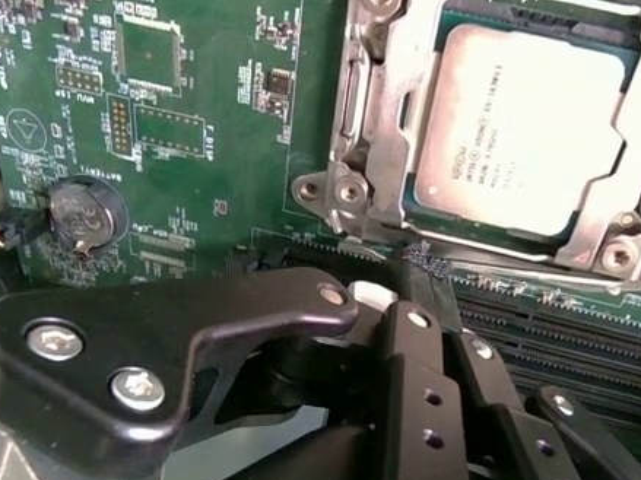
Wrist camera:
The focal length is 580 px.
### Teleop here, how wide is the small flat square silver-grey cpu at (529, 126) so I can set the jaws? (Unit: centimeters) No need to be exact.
4 centimeters.

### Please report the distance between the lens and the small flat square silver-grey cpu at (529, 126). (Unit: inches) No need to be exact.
5 inches.

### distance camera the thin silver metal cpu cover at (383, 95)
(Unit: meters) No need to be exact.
0.13 meters.

